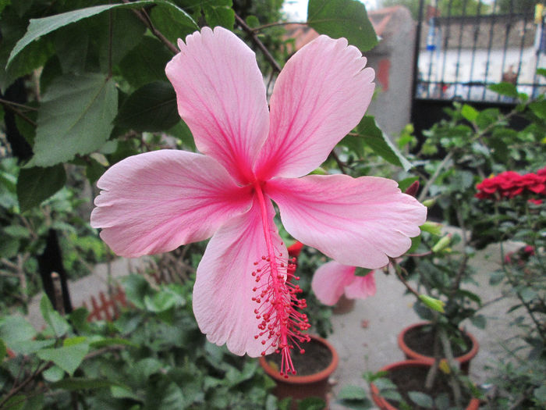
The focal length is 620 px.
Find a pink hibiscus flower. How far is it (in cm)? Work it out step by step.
Location: (253, 182)
Edge pixels: (215, 341), (316, 39)
Apparent size = √((316 − 215)² + (341 − 39)²) = 318 px
Physical size ≈ 13.6 cm
Depth = focal length × physical size / apparent size = 620 × 13.6 / 318 = 26.5 cm
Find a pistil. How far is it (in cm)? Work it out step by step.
Location: (278, 299)
Edge pixels: (257, 182), (289, 372)
Apparent size = √((289 − 257)² + (372 − 182)²) = 193 px
Physical size ≈ 8.4 cm
Depth = focal length × physical size / apparent size = 620 × 8.4 / 193 = 27.0 cm
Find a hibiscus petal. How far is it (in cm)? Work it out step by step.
Location: (164, 201)
Edge pixels: (91, 215), (247, 189)
Apparent size = √((247 − 91)² + (215 − 189)²) = 158 px
Physical size ≈ 6.7 cm
Depth = focal length × physical size / apparent size = 620 × 6.7 / 158 = 26.3 cm
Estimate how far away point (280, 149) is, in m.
0.273
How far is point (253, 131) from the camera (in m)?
0.265
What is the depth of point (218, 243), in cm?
27.0
